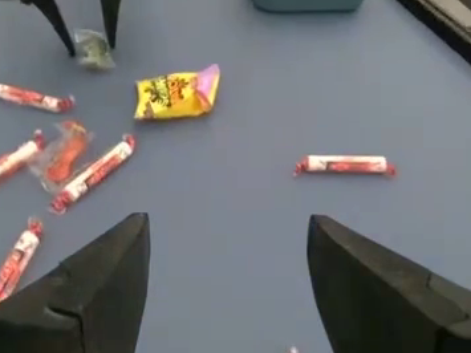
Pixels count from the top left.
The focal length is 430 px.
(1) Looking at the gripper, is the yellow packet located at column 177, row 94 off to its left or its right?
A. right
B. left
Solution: B
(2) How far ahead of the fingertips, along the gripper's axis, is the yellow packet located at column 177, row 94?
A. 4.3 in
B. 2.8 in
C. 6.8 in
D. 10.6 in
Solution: D
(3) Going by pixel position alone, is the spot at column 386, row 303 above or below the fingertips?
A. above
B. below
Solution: B
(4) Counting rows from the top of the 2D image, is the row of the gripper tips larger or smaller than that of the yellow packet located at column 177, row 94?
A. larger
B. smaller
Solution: A
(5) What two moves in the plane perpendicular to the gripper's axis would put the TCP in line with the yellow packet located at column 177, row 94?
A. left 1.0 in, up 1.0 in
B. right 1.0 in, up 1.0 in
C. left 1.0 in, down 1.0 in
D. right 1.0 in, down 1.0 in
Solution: C
